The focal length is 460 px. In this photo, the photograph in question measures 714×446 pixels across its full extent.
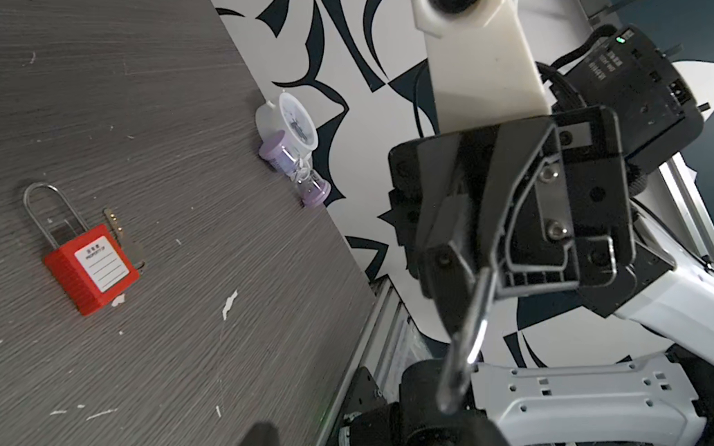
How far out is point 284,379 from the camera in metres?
0.469

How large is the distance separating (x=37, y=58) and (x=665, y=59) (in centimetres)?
43.2

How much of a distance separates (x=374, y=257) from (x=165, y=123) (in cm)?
41.2

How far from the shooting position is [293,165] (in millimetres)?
605

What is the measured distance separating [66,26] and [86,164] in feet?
0.425

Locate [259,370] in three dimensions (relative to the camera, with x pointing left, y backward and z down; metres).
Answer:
(0.089, -0.443, 0.126)

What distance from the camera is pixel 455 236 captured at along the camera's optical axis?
0.133 m

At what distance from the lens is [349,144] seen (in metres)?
0.728

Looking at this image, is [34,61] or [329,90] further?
[329,90]

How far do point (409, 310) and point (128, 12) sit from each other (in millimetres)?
576

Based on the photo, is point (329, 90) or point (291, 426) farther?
point (329, 90)

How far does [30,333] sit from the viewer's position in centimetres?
28.9

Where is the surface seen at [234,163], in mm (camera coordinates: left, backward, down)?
(141, -542, -67)

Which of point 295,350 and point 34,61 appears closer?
point 34,61

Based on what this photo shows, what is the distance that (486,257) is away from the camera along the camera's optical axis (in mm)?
132

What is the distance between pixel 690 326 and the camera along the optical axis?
327mm

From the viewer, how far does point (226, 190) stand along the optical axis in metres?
0.509

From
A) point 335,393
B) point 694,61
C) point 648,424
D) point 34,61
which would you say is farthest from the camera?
point 694,61

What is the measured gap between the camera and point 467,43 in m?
0.188

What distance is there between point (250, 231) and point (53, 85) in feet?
0.732

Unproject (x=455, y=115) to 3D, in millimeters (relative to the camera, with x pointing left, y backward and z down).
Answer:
(-45, -205, -46)

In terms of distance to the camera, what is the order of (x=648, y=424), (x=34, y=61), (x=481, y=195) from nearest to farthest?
(x=481, y=195) → (x=34, y=61) → (x=648, y=424)

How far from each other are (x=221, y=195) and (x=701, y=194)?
62.5 cm
